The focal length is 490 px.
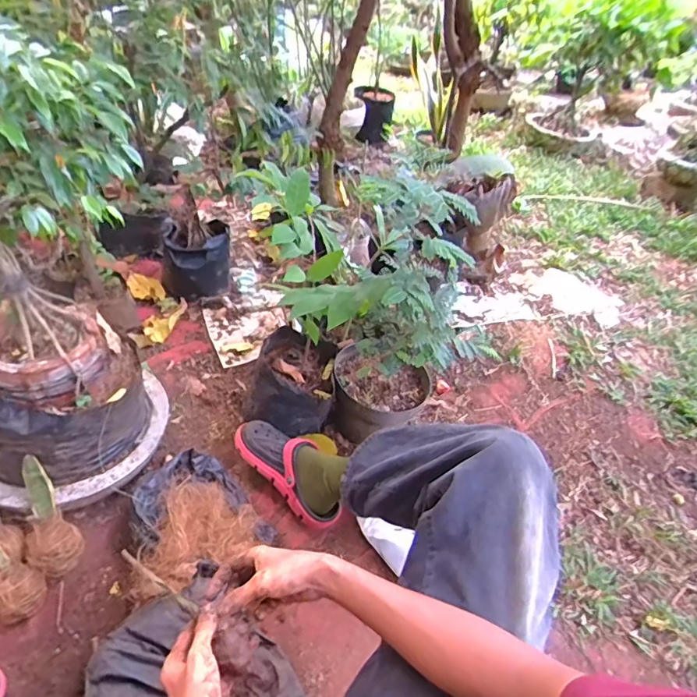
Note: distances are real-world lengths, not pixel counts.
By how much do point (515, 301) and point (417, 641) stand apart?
1208 mm

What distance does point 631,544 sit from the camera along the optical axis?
96.8 cm

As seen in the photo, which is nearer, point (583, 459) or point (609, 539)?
point (609, 539)

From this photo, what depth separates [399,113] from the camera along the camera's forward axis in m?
2.585

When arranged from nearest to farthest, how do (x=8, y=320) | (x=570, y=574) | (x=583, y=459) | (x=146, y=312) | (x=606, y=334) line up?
(x=8, y=320) < (x=570, y=574) < (x=583, y=459) < (x=146, y=312) < (x=606, y=334)

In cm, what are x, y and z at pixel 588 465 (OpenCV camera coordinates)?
(54.4, 26.4, 111.8)

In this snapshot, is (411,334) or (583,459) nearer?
(411,334)

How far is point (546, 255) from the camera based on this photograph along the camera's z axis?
1.728 meters

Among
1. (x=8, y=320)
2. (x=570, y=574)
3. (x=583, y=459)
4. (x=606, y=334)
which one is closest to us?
(x=8, y=320)

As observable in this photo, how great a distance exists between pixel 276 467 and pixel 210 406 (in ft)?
0.828

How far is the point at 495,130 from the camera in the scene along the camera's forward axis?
8.611 feet

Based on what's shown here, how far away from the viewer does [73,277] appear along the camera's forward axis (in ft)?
3.936

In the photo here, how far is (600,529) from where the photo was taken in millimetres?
1000

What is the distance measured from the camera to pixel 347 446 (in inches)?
41.88

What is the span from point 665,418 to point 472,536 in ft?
2.946

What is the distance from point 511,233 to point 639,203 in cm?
55.0

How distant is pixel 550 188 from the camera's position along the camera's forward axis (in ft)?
7.162

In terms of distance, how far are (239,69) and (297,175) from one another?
0.538 metres

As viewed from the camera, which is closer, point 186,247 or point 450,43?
point 186,247

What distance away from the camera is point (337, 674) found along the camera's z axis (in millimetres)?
770

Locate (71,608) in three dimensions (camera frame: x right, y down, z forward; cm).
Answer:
(-44.7, 41.9, 79.6)

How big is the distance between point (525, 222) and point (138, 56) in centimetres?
139.5

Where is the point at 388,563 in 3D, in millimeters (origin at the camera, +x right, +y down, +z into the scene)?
(72, 387, 889)
